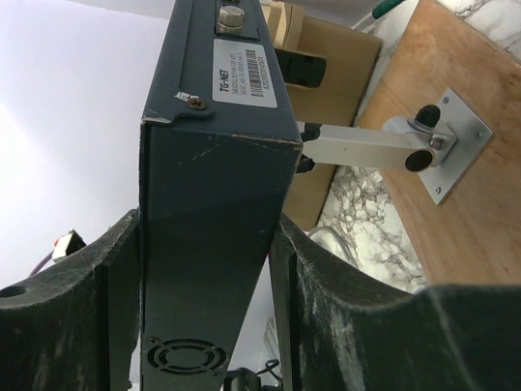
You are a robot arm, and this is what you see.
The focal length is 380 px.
To be in line with the metal bracket @ (440, 178), the fingertips should slide 9.7 inches to the right.
